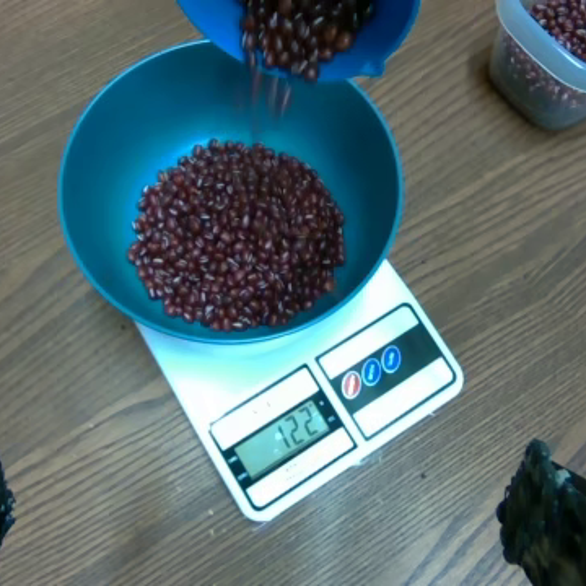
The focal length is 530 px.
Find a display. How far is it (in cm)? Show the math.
Pixel: (300, 428)
Edge pixels: (243, 463), (319, 415)
Size in the image = sqrt((319 - 243)^2 + (463 - 415)^2) = 90 px
True size: about 5.1 cm
Depth = focal length * true size / size in the image = 530 * 5.1 / 90 = 30.0 cm
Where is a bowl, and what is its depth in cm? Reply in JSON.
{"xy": [179, 103], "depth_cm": 31.0}
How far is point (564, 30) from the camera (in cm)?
37.3
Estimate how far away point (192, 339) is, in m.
0.23
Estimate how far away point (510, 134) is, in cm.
39.1
